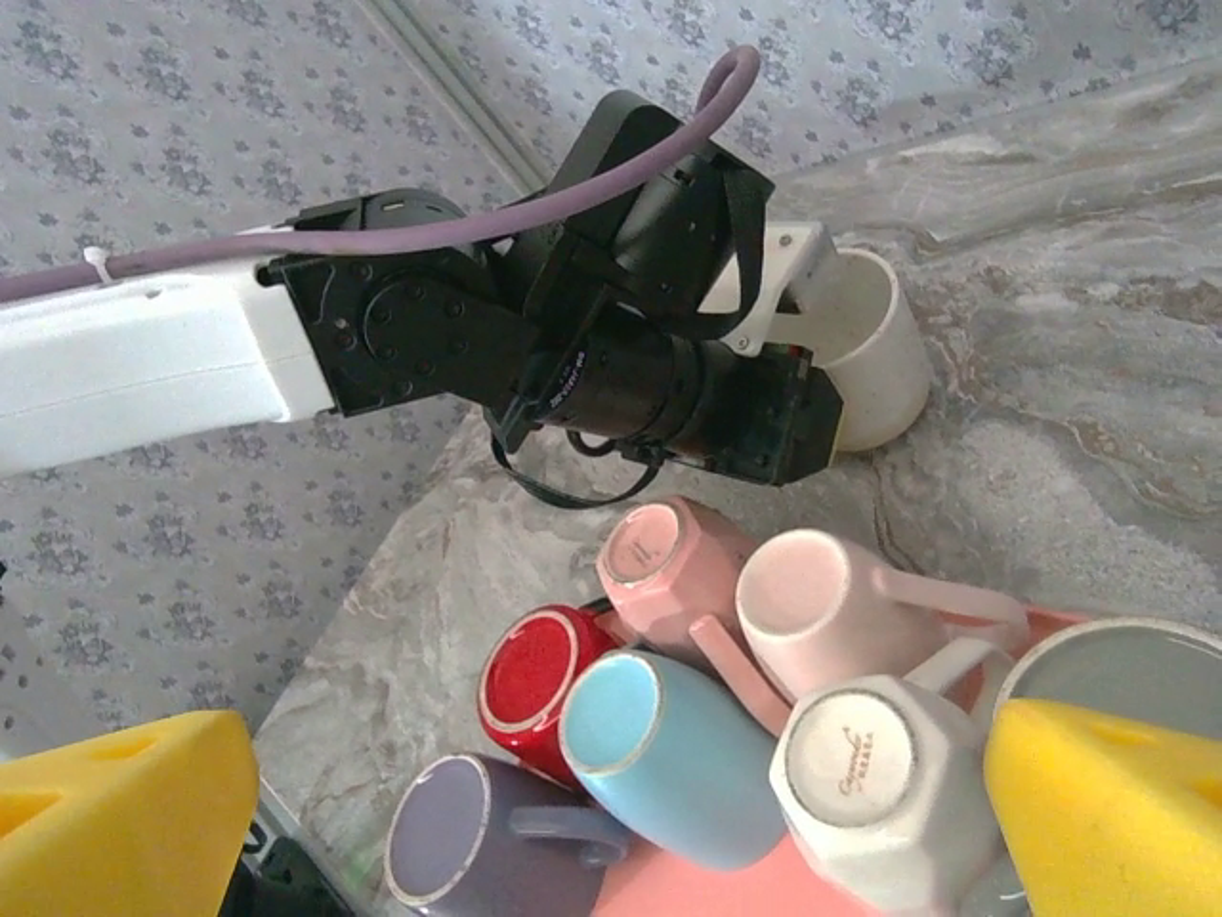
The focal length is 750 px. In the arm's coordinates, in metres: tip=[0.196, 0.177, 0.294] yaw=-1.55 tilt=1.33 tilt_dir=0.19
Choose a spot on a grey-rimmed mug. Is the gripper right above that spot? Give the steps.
Grey-rimmed mug: pixel (1125, 661)
Where the gripper would land: below the image
Gap right in the image: about 0.060 m
Gap up in the image: about 0.071 m
Image right, in the arm's axes = (cos(yaw), sin(yaw)) = (cos(-1.55), sin(-1.55)) = (0.021, -1.000)
Image up, in the arm's axes = (-sin(yaw), cos(yaw)) = (1.000, 0.021)
Move = gap right * image right + gap up * image up = 0.060 * (0.021, -1.000) + 0.071 * (1.000, 0.021) = (0.072, -0.059) m
Target = tip + move = (0.196, 0.177) + (0.072, -0.059) = (0.268, 0.118) m
Length of the move = sqrt(0.072^2 + (-0.059)^2) = 0.093 m
Lined up (within 0.02 m)? 0.093 >= 0.02, so no
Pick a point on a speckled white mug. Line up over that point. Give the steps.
Speckled white mug: pixel (875, 360)
Where the gripper would land: below the image
Gap right in the image: about 0.032 m
Gap up in the image: about 0.285 m
Image right, in the arm's axes = (cos(yaw), sin(yaw)) = (cos(-1.55), sin(-1.55)) = (0.021, -1.000)
Image up, in the arm's axes = (-sin(yaw), cos(yaw)) = (1.000, 0.021)
Move = gap right * image right + gap up * image up = 0.032 * (0.021, -1.000) + 0.285 * (1.000, 0.021) = (0.286, -0.026) m
Target = tip + move = (0.196, 0.177) + (0.286, -0.026) = (0.482, 0.151) m
Length of the move = sqrt(0.286^2 + (-0.026)^2) = 0.287 m
Already lined up (within 0.02 m)? 0.287 >= 0.02, so no
